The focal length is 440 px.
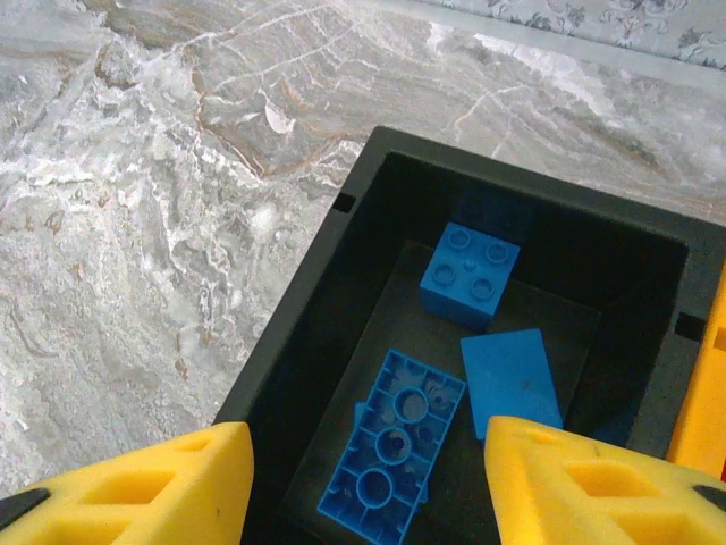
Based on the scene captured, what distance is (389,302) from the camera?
22.1cm

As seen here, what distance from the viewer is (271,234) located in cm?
24.9

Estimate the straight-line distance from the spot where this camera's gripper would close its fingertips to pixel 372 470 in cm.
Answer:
7.5

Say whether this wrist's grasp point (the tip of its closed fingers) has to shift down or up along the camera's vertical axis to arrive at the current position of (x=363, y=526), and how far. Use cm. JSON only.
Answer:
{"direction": "down", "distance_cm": 5.5}

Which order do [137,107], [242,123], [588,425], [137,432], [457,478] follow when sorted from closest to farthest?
1. [588,425]
2. [457,478]
3. [137,432]
4. [242,123]
5. [137,107]

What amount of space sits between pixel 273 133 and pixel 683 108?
22.8cm

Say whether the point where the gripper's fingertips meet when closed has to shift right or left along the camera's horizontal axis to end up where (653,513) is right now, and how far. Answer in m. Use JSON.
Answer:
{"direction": "right", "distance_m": 0.037}

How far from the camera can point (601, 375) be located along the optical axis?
0.17m

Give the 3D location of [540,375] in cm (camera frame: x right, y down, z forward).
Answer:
(6.7, 3.9, 16.7)

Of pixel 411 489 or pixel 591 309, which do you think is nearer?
pixel 411 489

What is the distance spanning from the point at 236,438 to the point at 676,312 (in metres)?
0.12

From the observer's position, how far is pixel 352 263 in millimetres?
171

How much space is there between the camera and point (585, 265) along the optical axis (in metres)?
0.17

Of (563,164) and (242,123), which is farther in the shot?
(242,123)

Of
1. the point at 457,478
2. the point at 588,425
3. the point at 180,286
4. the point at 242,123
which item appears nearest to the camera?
the point at 588,425

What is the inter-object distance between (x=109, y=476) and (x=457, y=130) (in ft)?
0.77

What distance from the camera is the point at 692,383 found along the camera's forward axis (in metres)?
0.12

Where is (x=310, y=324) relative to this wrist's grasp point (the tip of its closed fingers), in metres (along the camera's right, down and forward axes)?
(-0.020, -0.017, 0.063)

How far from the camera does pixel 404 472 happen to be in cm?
16.2

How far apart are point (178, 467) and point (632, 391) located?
0.12 metres

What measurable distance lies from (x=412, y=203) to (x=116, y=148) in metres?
0.22

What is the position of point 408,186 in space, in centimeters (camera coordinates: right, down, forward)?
(1.8, -3.4, 17.6)

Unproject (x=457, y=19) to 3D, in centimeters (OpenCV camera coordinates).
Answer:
(5.9, -16.1, 27.9)

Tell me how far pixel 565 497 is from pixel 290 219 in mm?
211

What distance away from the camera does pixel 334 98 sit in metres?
0.27

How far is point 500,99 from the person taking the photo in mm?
253

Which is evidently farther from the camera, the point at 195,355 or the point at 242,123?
the point at 242,123
